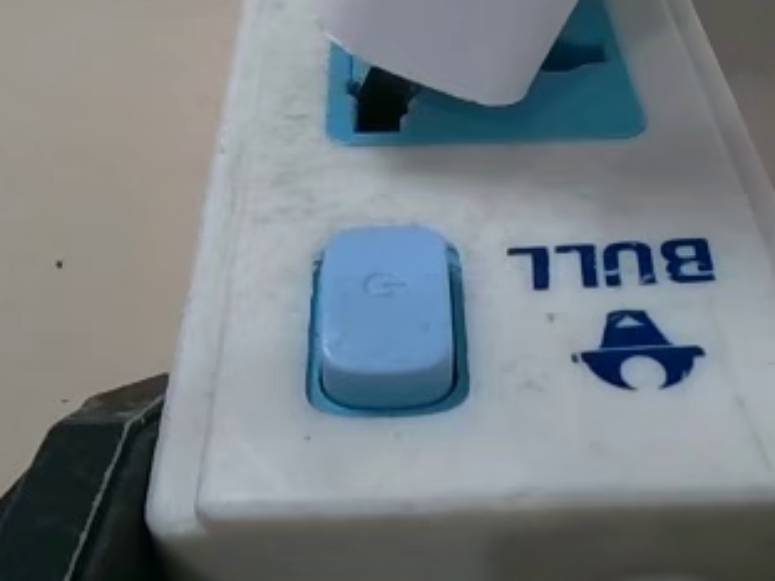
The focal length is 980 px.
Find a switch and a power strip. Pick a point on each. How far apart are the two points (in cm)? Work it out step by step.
Switch: at (383, 299), depth ≈ 7.8 cm
Power strip: at (515, 410), depth ≈ 7.4 cm
Gap in the image plane ≈ 1.3 cm
Depth gap = 7.8 - 7.4 = 0.4 cm
Straight-line distance = sqrt(gap in the image plane^2 + depth gap^2) = sqrt(1.3^2 + 0.4^2) = 1.4 cm
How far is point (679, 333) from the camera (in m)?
0.079
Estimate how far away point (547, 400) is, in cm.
7.5
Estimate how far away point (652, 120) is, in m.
0.098
